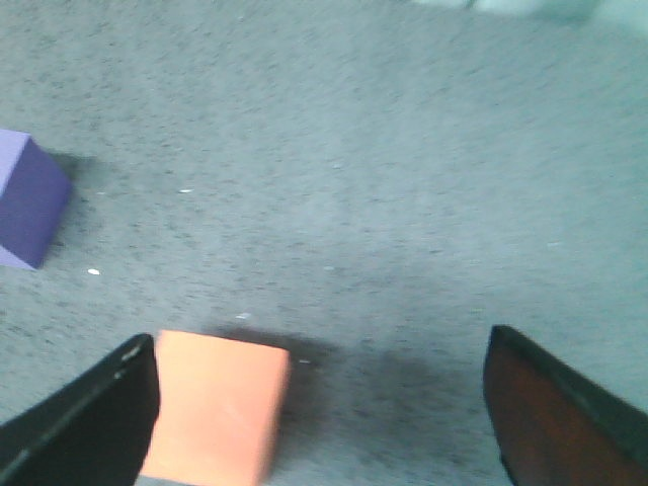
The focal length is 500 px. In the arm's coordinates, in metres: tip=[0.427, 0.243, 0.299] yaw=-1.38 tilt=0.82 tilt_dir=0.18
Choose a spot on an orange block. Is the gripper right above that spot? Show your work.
Orange block: pixel (221, 385)
Spot straight below the gripper: (329, 434)
Offset right in the image ≈ -0.049 m
Offset up in the image ≈ 0.016 m
Image right, in the arm's axes = (cos(yaw), sin(yaw)) = (cos(-1.38), sin(-1.38)) = (0.190, -0.982)
Image up, in the arm's axes = (-sin(yaw), cos(yaw)) = (0.982, 0.190)
Move = offset right × image right + offset up × image up = -0.049 × (0.190, -0.982) + 0.016 × (0.982, 0.190) = (0.006, 0.051) m
Goal = tip + move = (0.427, 0.243) + (0.006, 0.051) = (0.433, 0.294) m
Distance to move = √(0.006² + 0.051²) = 0.051 m
Lined up (within 0.02 m)? 0.051 ≥ 0.02, so no
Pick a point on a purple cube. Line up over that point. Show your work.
Purple cube: pixel (34, 186)
Spot straight below the gripper: (329, 434)
Offset right in the image ≈ -0.164 m
Offset up in the image ≈ 0.127 m
Image right, in the arm's axes = (cos(yaw), sin(yaw)) = (cos(-1.38), sin(-1.38)) = (0.190, -0.982)
Image up, in the arm's axes = (-sin(yaw), cos(yaw)) = (0.982, 0.190)
Move = offset right × image right + offset up × image up = -0.164 × (0.190, -0.982) + 0.127 × (0.982, 0.190) = (0.094, 0.185) m
Goal = tip + move = (0.427, 0.243) + (0.094, 0.185) = (0.521, 0.428) m
Distance to move = √(0.094² + 0.185²) = 0.208 m
Lined up before moving (within 0.02 m)? 0.208 ≥ 0.02, so no
